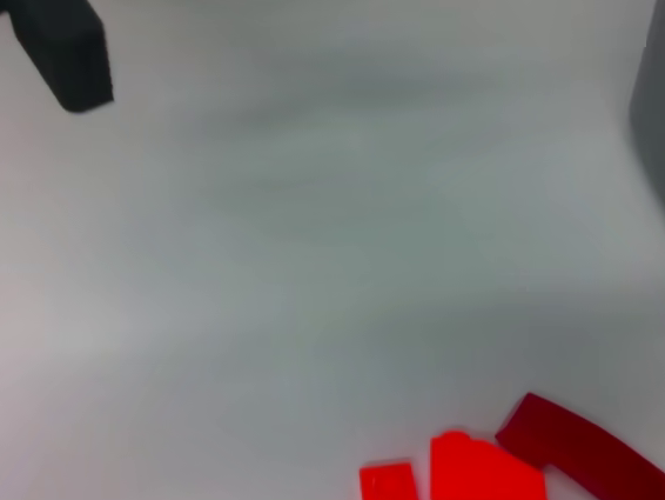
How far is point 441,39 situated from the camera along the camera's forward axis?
370 millimetres

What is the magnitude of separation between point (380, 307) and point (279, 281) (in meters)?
0.04

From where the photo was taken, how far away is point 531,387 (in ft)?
0.77

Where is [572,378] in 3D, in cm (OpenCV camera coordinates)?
(8.0, 4.3, 23.5)

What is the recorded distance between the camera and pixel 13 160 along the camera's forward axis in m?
0.33

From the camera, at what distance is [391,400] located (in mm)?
235

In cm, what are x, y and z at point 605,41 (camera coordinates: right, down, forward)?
(13.8, -10.5, 35.9)

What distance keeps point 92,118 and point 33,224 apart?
6.9 centimetres

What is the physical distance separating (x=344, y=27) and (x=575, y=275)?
195mm

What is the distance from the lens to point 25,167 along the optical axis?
32.9 cm

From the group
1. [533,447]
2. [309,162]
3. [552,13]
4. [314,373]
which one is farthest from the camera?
[552,13]

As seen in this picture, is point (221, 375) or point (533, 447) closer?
point (533, 447)

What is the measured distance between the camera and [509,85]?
0.34 m

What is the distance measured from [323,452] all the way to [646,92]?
184mm

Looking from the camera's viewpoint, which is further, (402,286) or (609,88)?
(609,88)

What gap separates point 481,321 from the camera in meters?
0.25

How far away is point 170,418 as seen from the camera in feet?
0.78

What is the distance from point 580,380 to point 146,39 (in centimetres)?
28.6

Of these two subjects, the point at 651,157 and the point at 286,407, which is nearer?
the point at 286,407

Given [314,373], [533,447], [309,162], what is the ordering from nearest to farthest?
1. [533,447]
2. [314,373]
3. [309,162]

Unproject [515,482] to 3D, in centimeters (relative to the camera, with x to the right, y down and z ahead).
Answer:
(5.2, 6.6, 20.0)

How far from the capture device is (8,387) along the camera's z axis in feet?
0.83

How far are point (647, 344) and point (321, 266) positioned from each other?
120 millimetres
